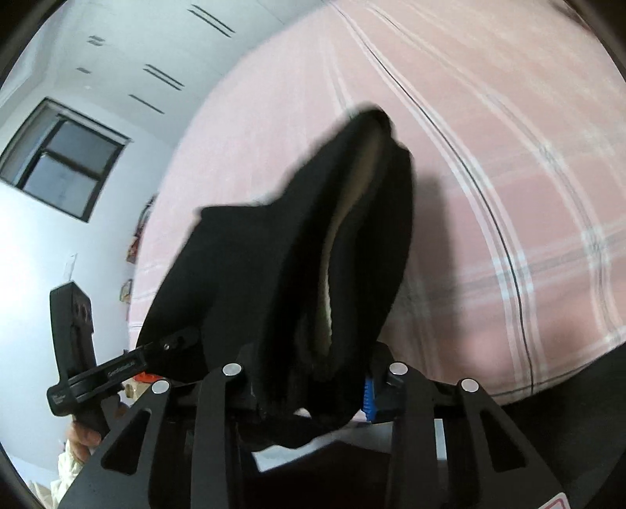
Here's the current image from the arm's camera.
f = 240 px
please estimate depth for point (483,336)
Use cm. 13.4cm.
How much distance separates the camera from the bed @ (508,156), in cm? 15.0cm.
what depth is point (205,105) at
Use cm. 101.1cm.
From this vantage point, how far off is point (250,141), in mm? 434mm.
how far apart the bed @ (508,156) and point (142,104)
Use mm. 3006mm.
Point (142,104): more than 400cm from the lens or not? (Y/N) N.
